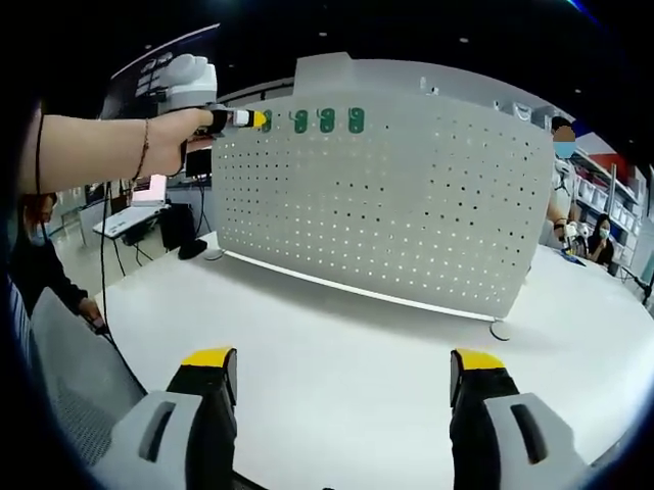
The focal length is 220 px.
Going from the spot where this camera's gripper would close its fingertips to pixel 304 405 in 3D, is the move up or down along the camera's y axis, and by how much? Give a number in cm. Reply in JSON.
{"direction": "down", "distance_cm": 12.4}

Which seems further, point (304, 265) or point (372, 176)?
point (304, 265)

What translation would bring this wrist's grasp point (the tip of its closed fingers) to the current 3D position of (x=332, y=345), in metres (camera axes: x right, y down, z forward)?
(-0.021, 0.084, 0.167)

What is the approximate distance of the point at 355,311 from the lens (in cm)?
37.0

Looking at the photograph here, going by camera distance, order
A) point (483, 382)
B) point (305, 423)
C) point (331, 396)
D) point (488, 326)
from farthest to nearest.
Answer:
point (488, 326) > point (331, 396) > point (305, 423) > point (483, 382)

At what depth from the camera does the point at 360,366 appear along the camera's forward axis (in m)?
0.26

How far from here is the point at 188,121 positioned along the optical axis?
0.17 meters

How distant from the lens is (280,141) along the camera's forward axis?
1.190 feet

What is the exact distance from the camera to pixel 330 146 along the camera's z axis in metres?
0.34

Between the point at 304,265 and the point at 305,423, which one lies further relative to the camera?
the point at 304,265

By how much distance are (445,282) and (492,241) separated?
111 millimetres

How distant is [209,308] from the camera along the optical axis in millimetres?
333

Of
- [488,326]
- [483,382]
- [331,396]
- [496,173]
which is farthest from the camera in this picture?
[488,326]

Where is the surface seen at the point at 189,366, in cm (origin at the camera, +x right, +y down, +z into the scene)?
(-7.0, 5.4, 7.2)

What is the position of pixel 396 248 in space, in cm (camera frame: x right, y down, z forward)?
(9.8, -0.4, 36.1)

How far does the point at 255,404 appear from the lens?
191 mm

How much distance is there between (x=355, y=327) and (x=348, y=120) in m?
0.34

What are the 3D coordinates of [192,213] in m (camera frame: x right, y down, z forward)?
(-1.773, -0.445, 2.153)

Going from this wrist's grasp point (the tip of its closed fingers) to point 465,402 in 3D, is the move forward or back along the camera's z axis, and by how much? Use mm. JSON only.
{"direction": "back", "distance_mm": 71}

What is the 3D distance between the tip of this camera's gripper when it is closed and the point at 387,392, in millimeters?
161

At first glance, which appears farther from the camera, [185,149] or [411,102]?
[411,102]

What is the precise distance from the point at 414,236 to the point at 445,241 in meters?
0.05

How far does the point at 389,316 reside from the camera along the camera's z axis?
361 mm

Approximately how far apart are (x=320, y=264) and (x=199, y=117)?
337mm

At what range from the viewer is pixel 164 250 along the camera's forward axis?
7.097 ft

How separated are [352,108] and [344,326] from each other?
14.01 inches

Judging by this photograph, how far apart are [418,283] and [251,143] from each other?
432 mm
